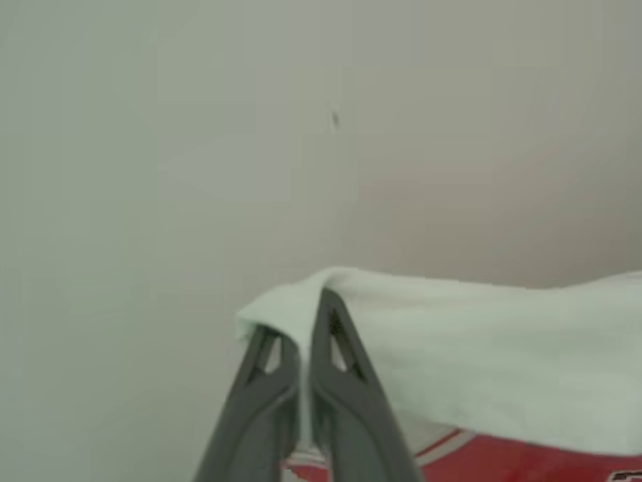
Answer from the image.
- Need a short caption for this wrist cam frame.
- Gripper at white cloth
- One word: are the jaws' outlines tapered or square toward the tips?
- Tapered
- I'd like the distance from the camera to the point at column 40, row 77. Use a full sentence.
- The range from the camera to the point at column 40, row 77 is 32.0 cm.
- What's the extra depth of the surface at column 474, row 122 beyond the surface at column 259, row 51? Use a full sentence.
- The extra depth of the surface at column 474, row 122 over the surface at column 259, row 51 is 5.8 cm.
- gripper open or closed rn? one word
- Closed
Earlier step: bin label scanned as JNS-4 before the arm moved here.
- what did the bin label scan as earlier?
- The bin label scanned as JNS-4.
